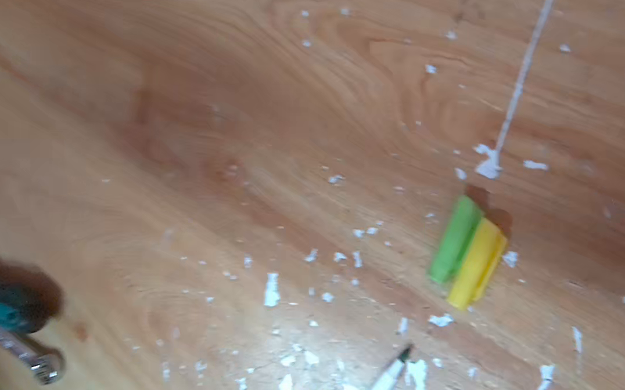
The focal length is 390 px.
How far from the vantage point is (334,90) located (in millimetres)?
236

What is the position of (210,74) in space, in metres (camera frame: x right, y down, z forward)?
(-0.067, -0.075, 0.283)

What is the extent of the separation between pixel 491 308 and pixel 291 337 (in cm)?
11.4

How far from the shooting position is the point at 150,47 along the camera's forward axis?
12.35 inches

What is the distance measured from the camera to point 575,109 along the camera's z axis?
0.175m

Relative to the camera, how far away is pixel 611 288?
157mm

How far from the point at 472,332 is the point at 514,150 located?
0.284 feet

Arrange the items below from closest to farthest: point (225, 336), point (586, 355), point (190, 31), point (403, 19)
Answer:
1. point (586, 355)
2. point (403, 19)
3. point (225, 336)
4. point (190, 31)

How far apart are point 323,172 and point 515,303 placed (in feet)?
0.403

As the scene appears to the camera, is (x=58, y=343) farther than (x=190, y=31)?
Yes

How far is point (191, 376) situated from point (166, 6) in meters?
0.247

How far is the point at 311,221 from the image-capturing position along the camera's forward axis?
0.232 metres

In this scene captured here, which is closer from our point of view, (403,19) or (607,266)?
(607,266)

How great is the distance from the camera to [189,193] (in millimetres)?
279

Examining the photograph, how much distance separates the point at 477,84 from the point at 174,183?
0.206m

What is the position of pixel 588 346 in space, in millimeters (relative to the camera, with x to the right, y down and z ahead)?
(124, 64, 158)

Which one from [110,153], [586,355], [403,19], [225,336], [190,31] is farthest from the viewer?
[110,153]

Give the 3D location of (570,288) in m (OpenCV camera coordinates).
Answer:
(0.118, 0.040, 0.165)

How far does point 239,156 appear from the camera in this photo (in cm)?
26.3

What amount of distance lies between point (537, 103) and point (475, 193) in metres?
0.049

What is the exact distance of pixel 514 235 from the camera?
0.587 feet

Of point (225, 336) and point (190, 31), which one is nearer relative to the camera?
point (225, 336)

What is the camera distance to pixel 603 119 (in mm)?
169
